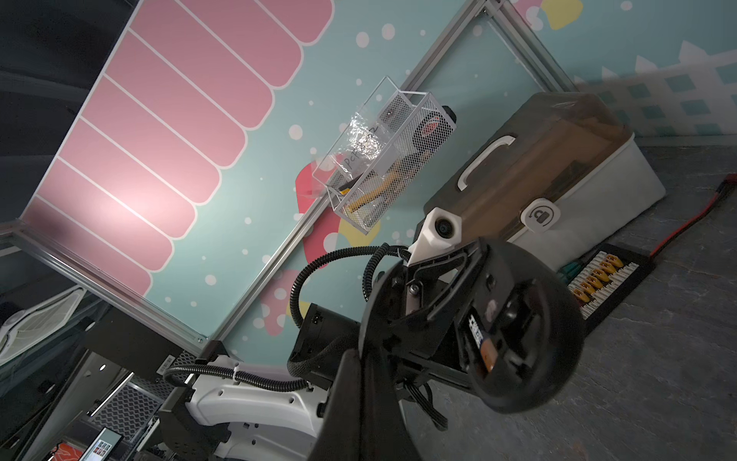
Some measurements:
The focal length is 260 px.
Ranking pixel [285, 300] and pixel [497, 155] by depth, the farther comes out as pixel [285, 300].
The wireless mouse seen at [519, 327] has a depth from the camera of 0.104m.
The distance from the camera to pixel [626, 141] comes out to 0.373m.
Between pixel [526, 353] and pixel [592, 209], the nearer to the camera turns out to be pixel [526, 353].
Pixel [113, 162] lies at roughly 0.583m from the camera.
From where the picture was taken, pixel [623, 223] is about 0.436m away.
Going straight from pixel [113, 162] to the wireless mouse seen at [519, 327] covers 0.808m.
